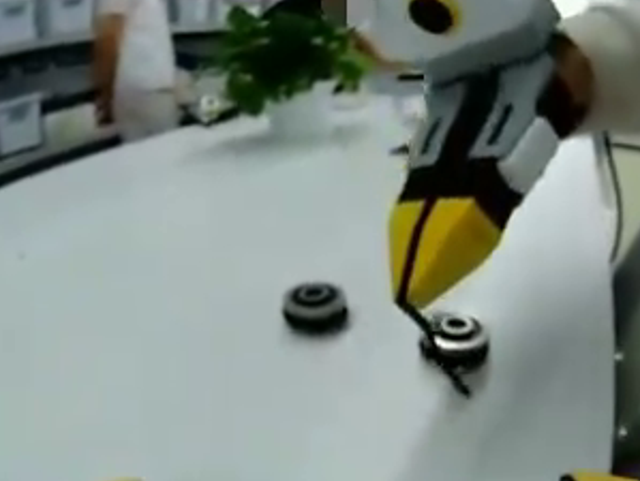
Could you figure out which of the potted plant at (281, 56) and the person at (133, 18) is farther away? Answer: The person sits farther back.
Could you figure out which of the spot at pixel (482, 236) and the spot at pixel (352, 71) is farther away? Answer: The spot at pixel (352, 71) sits farther back.
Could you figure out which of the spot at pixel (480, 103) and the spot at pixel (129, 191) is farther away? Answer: The spot at pixel (129, 191) sits farther back.
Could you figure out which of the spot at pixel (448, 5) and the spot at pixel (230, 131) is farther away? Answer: The spot at pixel (230, 131) sits farther back.
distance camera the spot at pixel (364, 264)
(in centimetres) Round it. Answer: The spot at pixel (364, 264) sits about 38 cm away.
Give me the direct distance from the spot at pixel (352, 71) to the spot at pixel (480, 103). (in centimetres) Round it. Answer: Close to 73 cm.
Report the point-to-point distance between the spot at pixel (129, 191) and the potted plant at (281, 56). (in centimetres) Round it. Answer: 40 cm or so.
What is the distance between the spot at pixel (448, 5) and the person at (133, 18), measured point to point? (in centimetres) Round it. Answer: approx 175 cm
